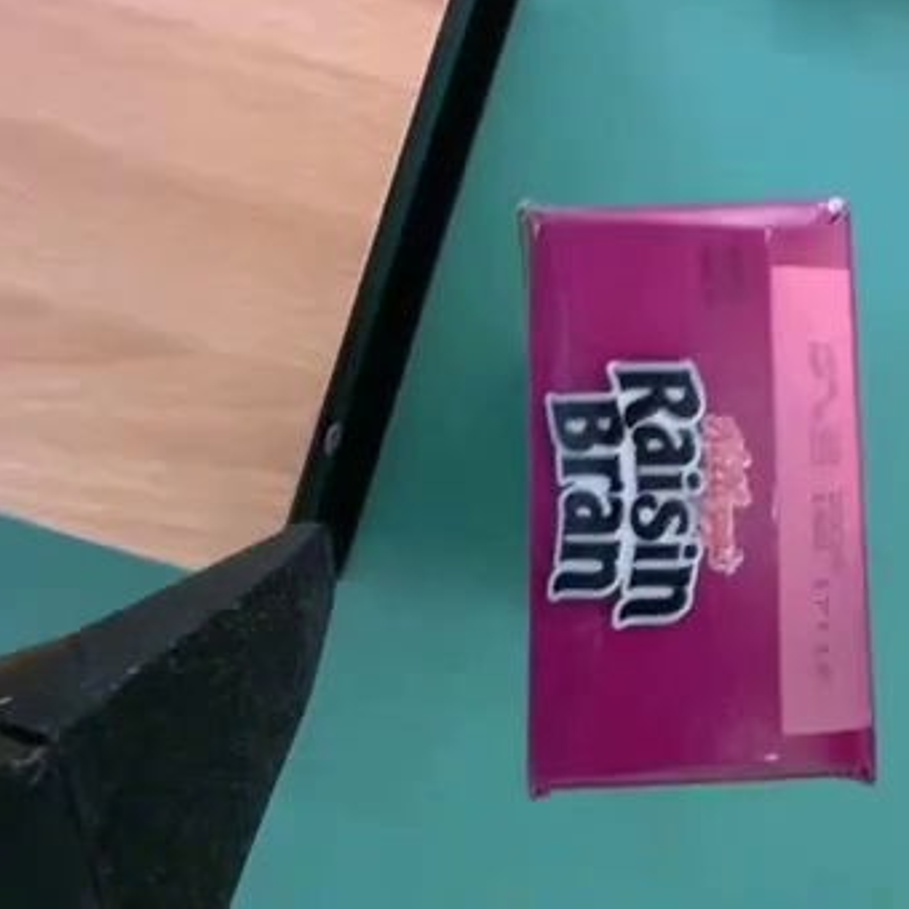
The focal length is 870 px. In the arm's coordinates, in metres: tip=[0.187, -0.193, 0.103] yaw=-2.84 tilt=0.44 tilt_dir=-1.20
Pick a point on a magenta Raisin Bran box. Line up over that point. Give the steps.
Magenta Raisin Bran box: at (699, 490)
Spot straight below the gripper: (669, 578)
Gap right in the image ≈ 0.003 m
Gap up in the image ≈ 0.011 m
Image right, in the arm's axes = (cos(yaw), sin(yaw)) = (cos(-2.84), sin(-2.84)) = (-0.955, -0.297)
Image up, in the arm's axes = (-sin(yaw), cos(yaw)) = (0.297, -0.955)
Move = gap right · image right + gap up · image up = 0.003 · (-0.955, -0.297) + 0.011 · (0.297, -0.955) = (0.000, -0.011) m
New position = tip + move = (0.187, -0.193) + (0.000, -0.011) = (0.187, -0.204) m
Length of the move = √(0.000² + (-0.011)²) = 0.011 m
Lined up already (within 0.02 m)? 0.011 < 0.02, so yes
